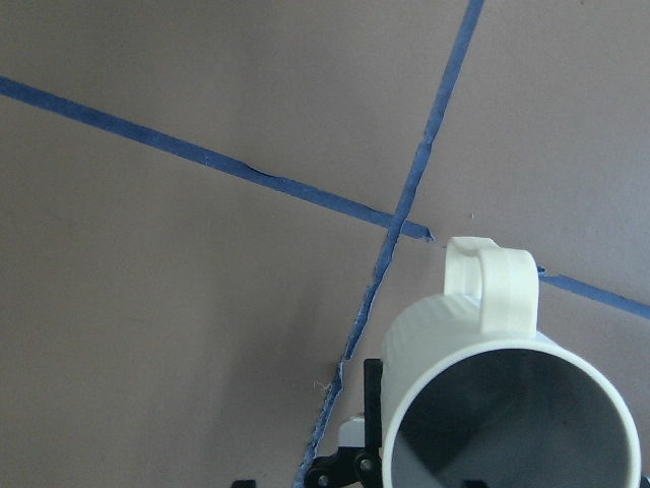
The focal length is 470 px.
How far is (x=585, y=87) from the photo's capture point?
33.6 cm

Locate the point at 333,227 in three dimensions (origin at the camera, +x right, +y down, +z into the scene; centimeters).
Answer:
(0.6, -1.3, 32.0)

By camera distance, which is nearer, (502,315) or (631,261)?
(502,315)

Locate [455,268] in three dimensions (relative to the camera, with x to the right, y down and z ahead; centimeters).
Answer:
(5.2, 0.9, 18.7)

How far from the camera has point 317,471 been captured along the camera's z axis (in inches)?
6.44

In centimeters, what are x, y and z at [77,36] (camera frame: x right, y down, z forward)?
(-14.3, -12.2, 27.2)

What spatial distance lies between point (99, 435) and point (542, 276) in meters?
0.335

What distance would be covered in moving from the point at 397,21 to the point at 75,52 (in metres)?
0.196

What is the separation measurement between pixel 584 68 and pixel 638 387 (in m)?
0.263

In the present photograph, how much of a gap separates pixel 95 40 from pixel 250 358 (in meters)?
0.220

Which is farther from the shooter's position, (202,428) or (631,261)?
(631,261)

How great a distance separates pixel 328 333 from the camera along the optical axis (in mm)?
333

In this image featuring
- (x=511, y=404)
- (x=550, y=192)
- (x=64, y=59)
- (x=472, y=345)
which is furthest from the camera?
(x=550, y=192)

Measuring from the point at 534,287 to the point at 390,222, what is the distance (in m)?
0.175

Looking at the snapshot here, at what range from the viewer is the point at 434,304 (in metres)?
0.189

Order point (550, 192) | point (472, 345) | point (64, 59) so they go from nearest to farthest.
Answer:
point (472, 345)
point (64, 59)
point (550, 192)

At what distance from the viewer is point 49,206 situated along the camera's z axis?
286 mm

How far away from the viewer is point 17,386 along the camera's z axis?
301 millimetres

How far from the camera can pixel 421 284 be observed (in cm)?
34.0

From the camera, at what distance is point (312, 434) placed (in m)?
0.345

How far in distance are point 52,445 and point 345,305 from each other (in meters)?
0.216

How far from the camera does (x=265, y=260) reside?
31.6 cm

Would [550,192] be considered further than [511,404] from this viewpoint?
Yes
